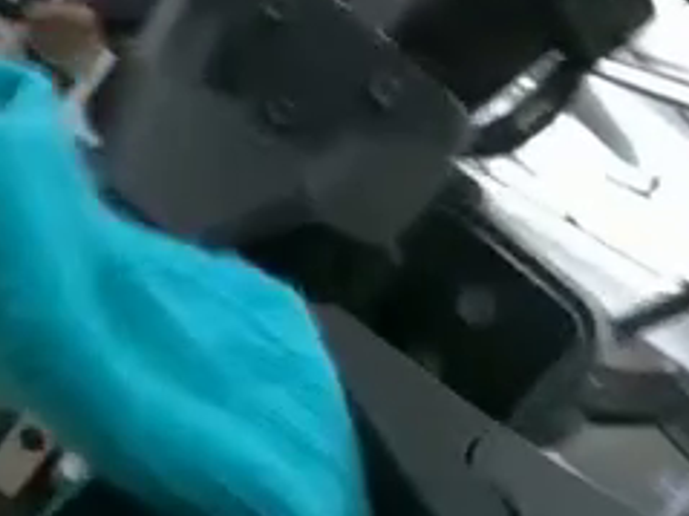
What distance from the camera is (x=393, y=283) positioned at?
20.7 centimetres

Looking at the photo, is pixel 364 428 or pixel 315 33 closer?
pixel 364 428

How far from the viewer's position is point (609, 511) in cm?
6.6

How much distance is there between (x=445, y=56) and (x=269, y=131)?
43 millimetres

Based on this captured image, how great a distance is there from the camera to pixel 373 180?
166 millimetres

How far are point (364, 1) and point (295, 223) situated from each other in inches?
2.11

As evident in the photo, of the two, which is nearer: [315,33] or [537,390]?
[315,33]

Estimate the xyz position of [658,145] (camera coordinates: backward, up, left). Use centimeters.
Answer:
(-486.1, 56.7, -152.5)

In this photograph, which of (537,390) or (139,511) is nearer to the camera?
(139,511)

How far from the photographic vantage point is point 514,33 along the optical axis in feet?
0.601

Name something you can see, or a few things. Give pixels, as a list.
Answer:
- teal cloth (309, 494)

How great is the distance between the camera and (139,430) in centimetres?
6.7

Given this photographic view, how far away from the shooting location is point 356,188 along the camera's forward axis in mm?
165

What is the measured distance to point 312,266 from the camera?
168 mm

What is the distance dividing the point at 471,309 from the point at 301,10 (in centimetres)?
7.7

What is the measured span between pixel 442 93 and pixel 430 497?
4.37 inches

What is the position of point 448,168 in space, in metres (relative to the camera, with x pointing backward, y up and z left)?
(-0.171, 0.016, -0.018)

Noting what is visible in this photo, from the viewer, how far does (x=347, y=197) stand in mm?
164
